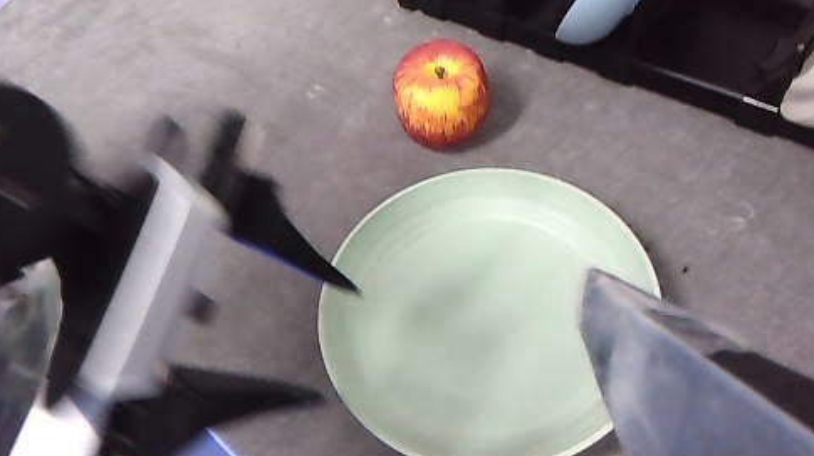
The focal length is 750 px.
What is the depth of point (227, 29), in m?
0.73
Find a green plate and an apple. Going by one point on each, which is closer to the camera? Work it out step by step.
Green plate: pixel (457, 356), depth ≈ 45.6 cm
Apple: pixel (442, 96), depth ≈ 52.1 cm
Compare the depths: 45.6 < 52.1
Answer: green plate
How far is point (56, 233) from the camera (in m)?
0.24
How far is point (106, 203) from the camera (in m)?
0.27
